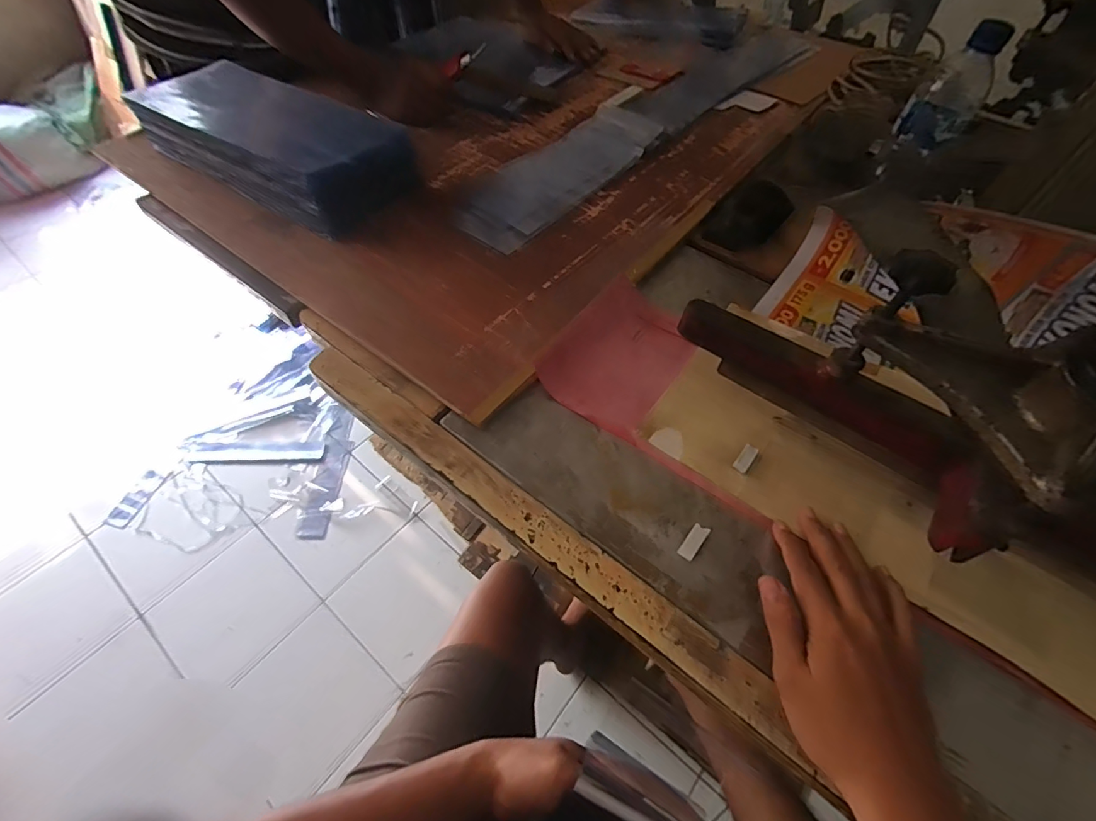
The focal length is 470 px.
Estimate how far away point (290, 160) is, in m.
0.590
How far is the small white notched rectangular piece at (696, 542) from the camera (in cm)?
37.2
